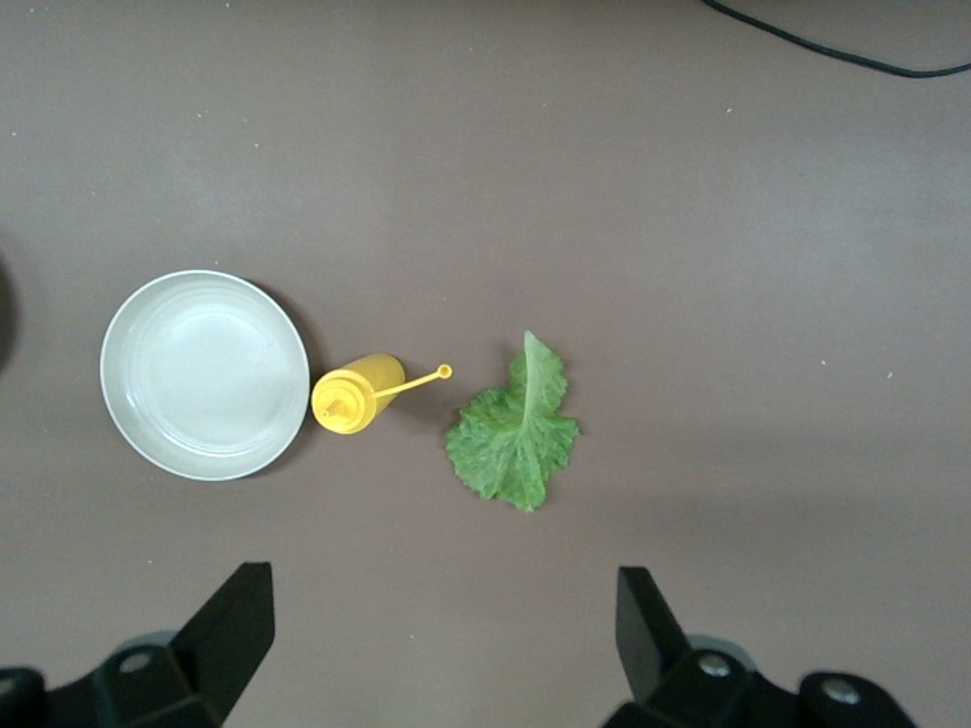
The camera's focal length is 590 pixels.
Laterally, the yellow squeeze bottle lies away from the gripper tips by 0.083 meters to the left.
Right now, the green lettuce leaf is 0.379 meters from the gripper tips.
